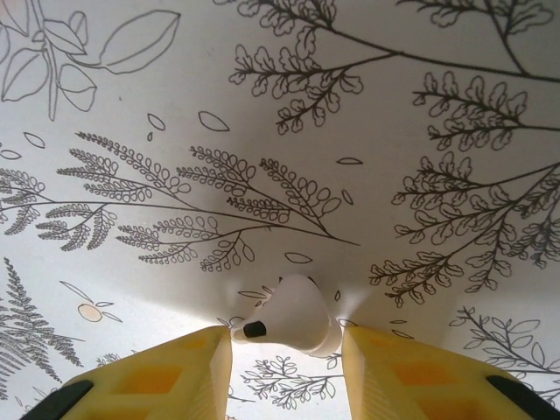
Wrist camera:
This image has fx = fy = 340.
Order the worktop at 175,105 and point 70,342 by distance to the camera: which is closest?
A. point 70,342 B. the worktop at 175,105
B
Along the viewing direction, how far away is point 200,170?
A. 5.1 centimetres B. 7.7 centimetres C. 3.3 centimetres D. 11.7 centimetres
B
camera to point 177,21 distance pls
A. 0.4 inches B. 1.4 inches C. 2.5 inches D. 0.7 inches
C
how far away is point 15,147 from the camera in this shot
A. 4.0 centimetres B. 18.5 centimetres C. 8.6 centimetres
C
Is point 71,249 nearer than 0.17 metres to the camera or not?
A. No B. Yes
B
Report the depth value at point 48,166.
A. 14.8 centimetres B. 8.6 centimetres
B
